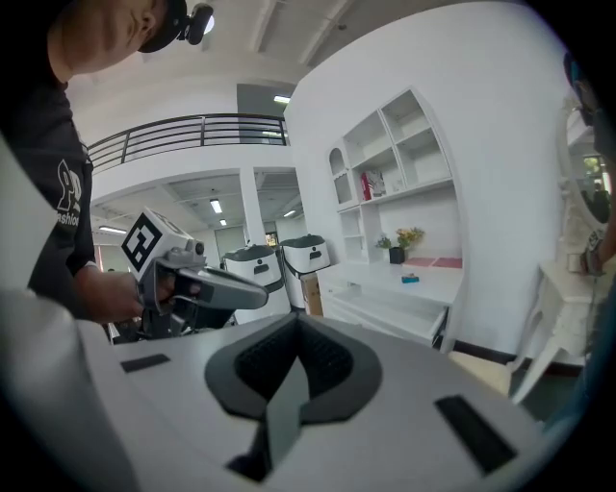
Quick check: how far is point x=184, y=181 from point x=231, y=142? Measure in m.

1.16 metres

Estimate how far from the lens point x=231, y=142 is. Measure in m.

2.19 metres

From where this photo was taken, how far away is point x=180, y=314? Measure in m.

0.12 metres

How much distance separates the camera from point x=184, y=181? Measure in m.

2.20 metres

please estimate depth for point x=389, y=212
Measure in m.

1.15 metres

